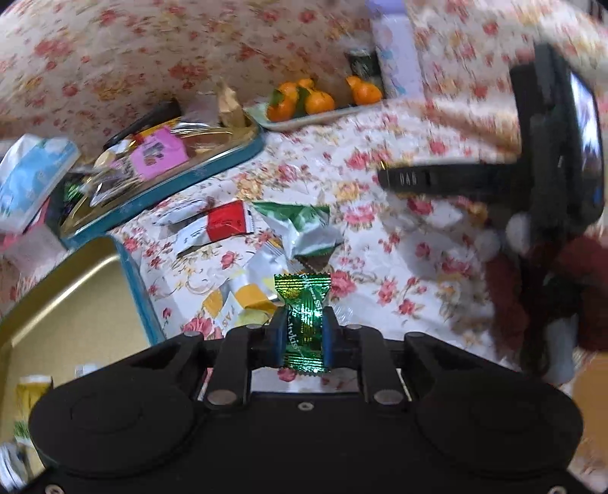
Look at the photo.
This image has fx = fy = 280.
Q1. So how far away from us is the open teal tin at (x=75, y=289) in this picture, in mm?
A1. 225

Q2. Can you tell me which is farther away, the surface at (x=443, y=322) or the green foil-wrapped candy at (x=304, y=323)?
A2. surface at (x=443, y=322)

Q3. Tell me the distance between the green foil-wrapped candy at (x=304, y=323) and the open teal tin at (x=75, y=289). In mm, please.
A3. 260

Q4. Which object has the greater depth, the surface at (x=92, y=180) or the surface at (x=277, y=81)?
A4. surface at (x=277, y=81)

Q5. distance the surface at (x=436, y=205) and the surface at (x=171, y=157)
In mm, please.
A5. 295

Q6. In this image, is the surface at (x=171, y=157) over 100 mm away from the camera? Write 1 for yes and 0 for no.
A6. 1

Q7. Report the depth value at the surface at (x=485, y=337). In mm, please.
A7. 153

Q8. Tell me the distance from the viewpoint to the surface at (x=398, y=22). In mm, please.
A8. 303

